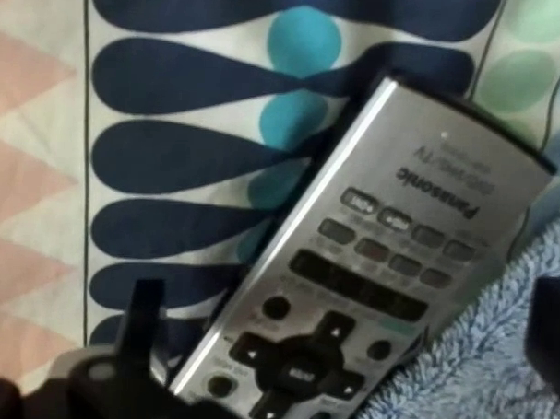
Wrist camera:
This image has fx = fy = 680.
Prompt: Estimate the distance between the camera and the point at (529, 293). I need it in centimeters.
Response: The z-distance from the camera to the point at (529, 293) is 17.6 centimetres.

Prompt: What is the direct line distance between the point at (448, 333) and the silver remote control near (366, 263) in centimeters?
Response: Going straight from the point at (448, 333) to the silver remote control near (366, 263) covers 3.4 centimetres.

Prompt: Tell me the distance between the camera and the silver remote control near (366, 263). I need it in centimeters.
Response: Measured from the camera, the silver remote control near (366, 263) is 16.9 centimetres away.

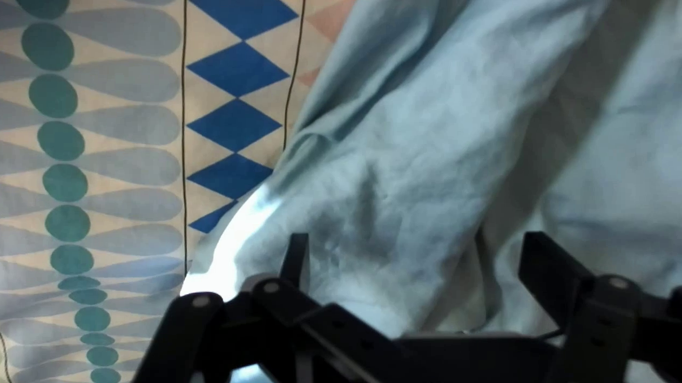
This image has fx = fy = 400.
Prompt: Estimate the distance between the camera and the point at (80, 94). I need it in centimeters.
Response: The z-distance from the camera to the point at (80, 94) is 16.3 centimetres.

Prompt: What is the direct line distance between the point at (255, 291) and the patterned bedspread near (129, 131) in centimeters?
Response: Going straight from the point at (255, 291) to the patterned bedspread near (129, 131) covers 10.6 centimetres.

Prompt: Tell me the distance between the camera and the point at (326, 176). I need it in centimeters.
Response: Measured from the camera, the point at (326, 176) is 15.8 centimetres away.

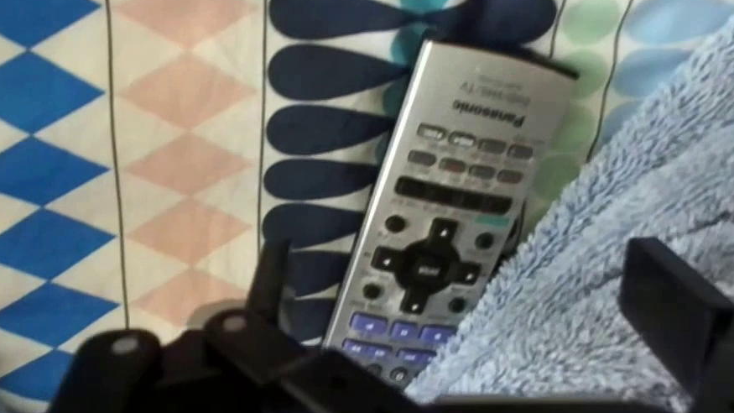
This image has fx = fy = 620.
Prompt: Estimate the distance between the camera and the remote control near (445, 208). I need it in centimeters.
Response: The z-distance from the camera to the remote control near (445, 208) is 20.8 centimetres.

Prompt: What is the direct line distance between the point at (713, 309) and the remote control near (445, 208) in centimeters?
Response: Going straight from the point at (713, 309) to the remote control near (445, 208) covers 9.3 centimetres.

Prompt: Tell me the distance between the camera and the point at (268, 356). I need it in centimeters.
Response: Measured from the camera, the point at (268, 356) is 10.5 centimetres away.

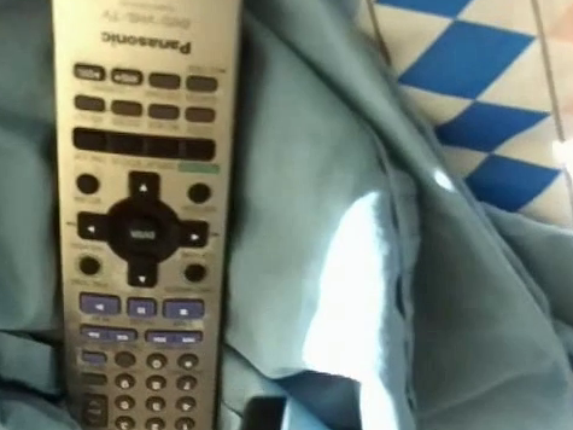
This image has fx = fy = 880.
Prompt: Estimate the distance between the camera and the remote control near (136, 231). I need it in centimeters.
Response: The z-distance from the camera to the remote control near (136, 231) is 27.0 centimetres.

Prompt: What is the direct line distance between the remote control near (136, 231) and the point at (519, 419) in centimeters?
Response: Going straight from the remote control near (136, 231) to the point at (519, 419) covers 15.8 centimetres.

Prompt: Tell me the distance between the camera and the point at (121, 57). I need it in centimeters.
Response: Measured from the camera, the point at (121, 57) is 24.9 centimetres away.

